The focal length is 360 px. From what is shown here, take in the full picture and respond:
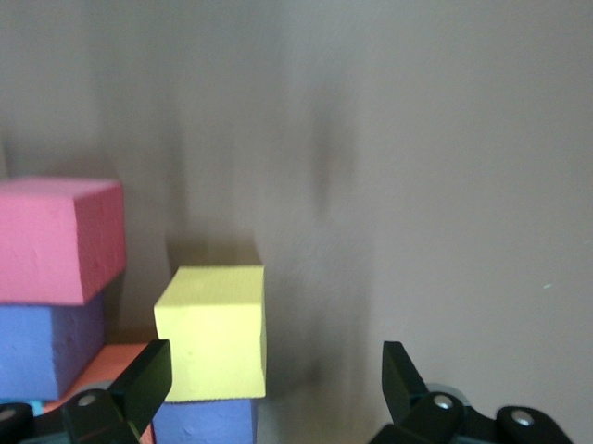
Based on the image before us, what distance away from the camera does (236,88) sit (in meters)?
0.224

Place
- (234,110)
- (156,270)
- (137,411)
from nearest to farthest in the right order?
(137,411)
(234,110)
(156,270)

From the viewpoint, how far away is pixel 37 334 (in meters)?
0.192

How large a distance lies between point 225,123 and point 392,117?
10.8 centimetres

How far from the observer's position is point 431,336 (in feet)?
0.913

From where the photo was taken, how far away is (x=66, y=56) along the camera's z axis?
21.3cm

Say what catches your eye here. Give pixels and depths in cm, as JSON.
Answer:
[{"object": "yellow block", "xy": [212, 332], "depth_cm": 18.2}]

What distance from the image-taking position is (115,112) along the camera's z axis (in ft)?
0.731

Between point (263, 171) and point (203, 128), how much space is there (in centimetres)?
4.7

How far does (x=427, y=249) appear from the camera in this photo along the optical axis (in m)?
0.259

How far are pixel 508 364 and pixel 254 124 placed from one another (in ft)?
0.900

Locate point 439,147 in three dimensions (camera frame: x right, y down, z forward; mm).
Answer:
(95, -53, 241)

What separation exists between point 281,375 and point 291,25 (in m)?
0.246

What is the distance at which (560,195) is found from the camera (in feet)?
0.840

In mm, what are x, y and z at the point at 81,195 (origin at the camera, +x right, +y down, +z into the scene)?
(-115, -16, 188)

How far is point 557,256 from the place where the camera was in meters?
0.268

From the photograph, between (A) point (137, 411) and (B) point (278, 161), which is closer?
(A) point (137, 411)
